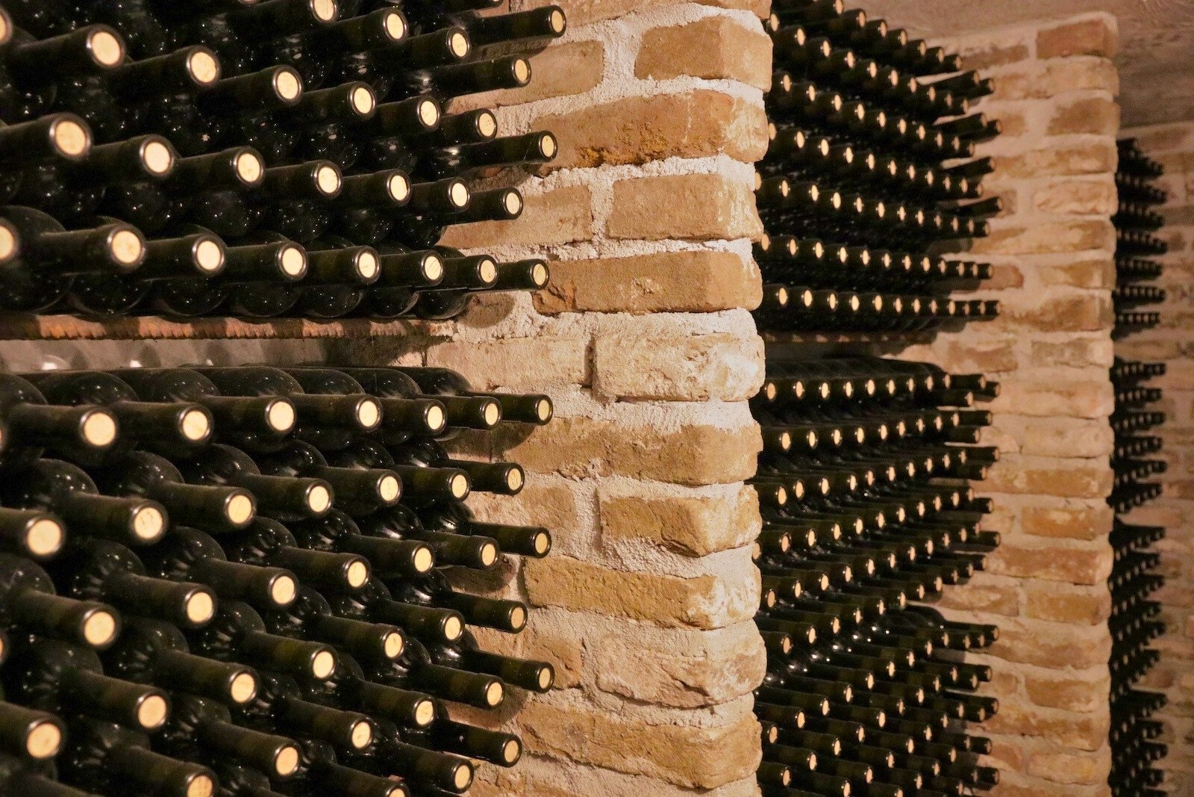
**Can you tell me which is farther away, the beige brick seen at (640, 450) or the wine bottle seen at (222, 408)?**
the beige brick

